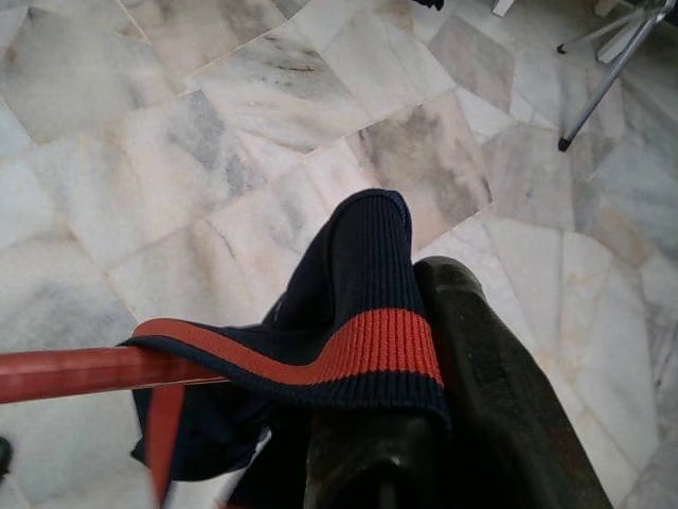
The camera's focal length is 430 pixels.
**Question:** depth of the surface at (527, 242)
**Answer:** Its depth is about 104.8 centimeters.

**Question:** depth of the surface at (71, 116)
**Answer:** Its depth is about 85.2 centimeters.

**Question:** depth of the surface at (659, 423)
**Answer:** Its depth is about 96.9 centimeters.

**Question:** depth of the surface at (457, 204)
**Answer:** Its depth is about 102.8 centimeters.

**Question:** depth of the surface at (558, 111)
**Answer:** Its depth is about 126.2 centimeters.

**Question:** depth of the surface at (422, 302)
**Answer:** Its depth is about 7.1 centimeters.

